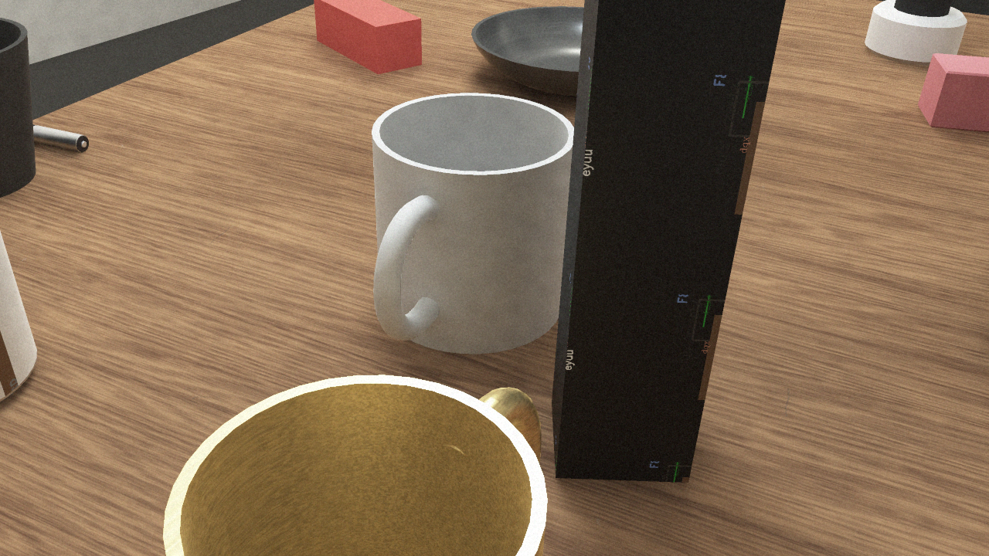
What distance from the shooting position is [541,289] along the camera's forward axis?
370 millimetres

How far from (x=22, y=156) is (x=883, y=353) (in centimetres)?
44.1

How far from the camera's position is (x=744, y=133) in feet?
0.795

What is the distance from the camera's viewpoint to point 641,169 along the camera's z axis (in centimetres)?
24.9

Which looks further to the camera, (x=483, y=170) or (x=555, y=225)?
(x=483, y=170)

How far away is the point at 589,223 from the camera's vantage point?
25.8 centimetres

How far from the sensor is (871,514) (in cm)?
30.4

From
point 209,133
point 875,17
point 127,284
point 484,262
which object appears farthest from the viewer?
point 875,17

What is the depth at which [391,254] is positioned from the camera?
0.317m

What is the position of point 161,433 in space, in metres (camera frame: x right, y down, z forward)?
(-0.122, 0.057, 0.328)

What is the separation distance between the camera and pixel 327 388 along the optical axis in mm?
204

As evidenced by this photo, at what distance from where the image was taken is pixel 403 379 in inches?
8.14

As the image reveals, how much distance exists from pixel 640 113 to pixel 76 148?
399 millimetres

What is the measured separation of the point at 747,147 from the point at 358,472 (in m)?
0.135

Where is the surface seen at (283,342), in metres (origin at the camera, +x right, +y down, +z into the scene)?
(-0.089, 0.027, 0.376)

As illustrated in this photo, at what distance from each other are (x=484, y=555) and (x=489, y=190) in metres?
0.151
